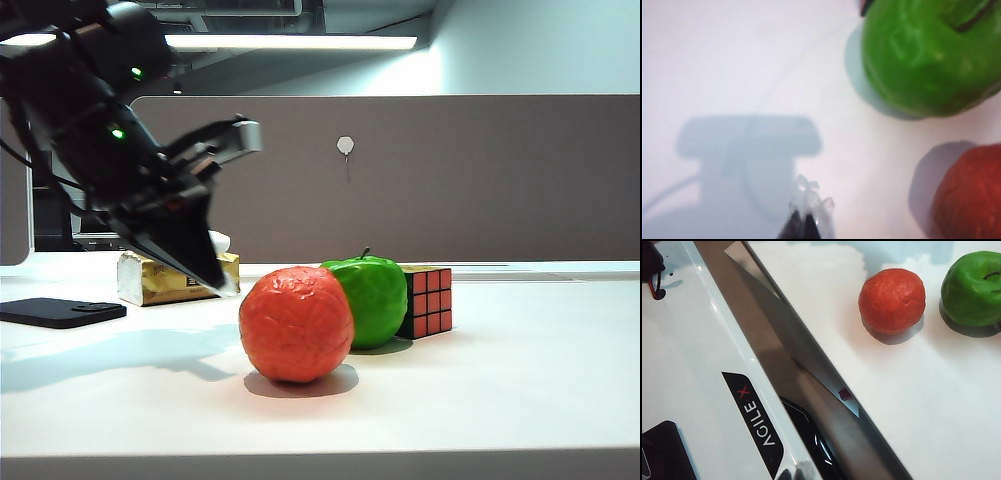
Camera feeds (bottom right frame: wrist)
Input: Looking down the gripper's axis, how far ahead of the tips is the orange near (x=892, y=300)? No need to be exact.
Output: approximately 0.22 m
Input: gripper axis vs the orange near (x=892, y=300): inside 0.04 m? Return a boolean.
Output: false
